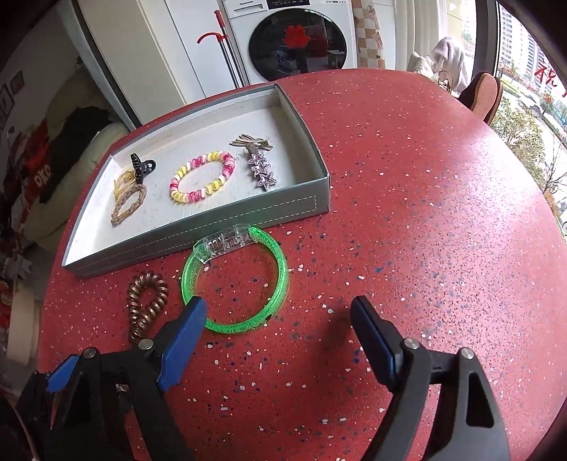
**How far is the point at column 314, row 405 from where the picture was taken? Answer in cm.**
The point at column 314, row 405 sits about 9.8 cm away.

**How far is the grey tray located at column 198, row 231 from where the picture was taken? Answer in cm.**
The grey tray located at column 198, row 231 sits about 15.0 cm away.

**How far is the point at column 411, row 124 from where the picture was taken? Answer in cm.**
The point at column 411, row 124 sits about 20.0 cm away.

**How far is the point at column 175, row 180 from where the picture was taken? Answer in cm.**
The point at column 175, row 180 sits about 20.4 cm away.

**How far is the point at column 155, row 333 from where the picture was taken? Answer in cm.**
The point at column 155, row 333 sits about 13.8 cm away.

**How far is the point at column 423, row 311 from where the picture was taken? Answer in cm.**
The point at column 423, row 311 sits about 11.0 cm away.

